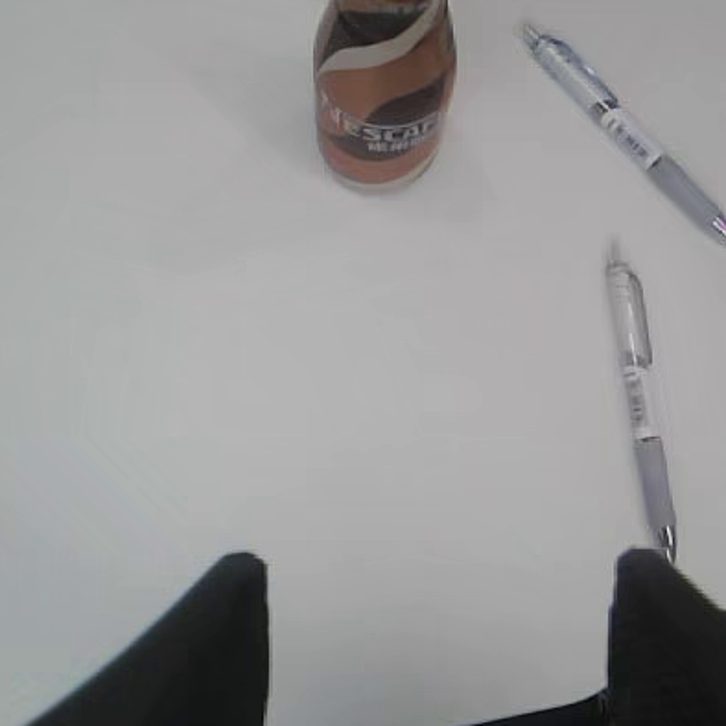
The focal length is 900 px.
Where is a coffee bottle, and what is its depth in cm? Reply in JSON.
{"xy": [384, 52], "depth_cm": 32.5}
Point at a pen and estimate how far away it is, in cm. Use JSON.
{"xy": [557, 58], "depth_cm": 44.5}
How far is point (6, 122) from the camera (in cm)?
41.4
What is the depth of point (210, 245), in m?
0.41
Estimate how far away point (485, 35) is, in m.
0.45
